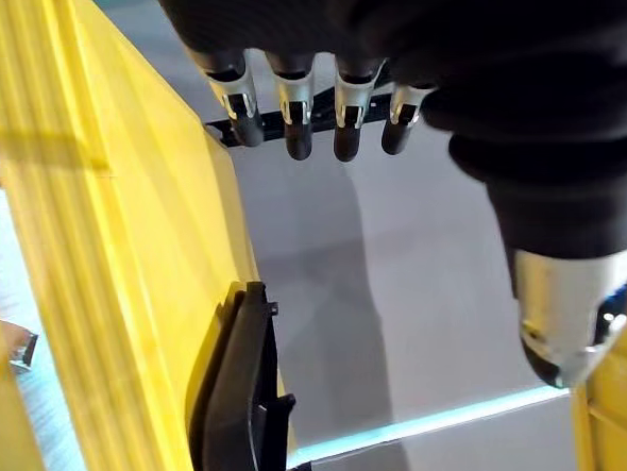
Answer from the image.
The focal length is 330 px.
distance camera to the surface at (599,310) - 69 mm
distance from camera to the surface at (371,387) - 866 mm
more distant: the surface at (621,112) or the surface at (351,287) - the surface at (351,287)
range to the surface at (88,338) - 161 mm
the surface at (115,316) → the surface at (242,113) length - 116 mm
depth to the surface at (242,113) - 145 mm
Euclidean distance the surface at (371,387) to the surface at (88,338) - 832 mm
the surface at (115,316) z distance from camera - 166 mm
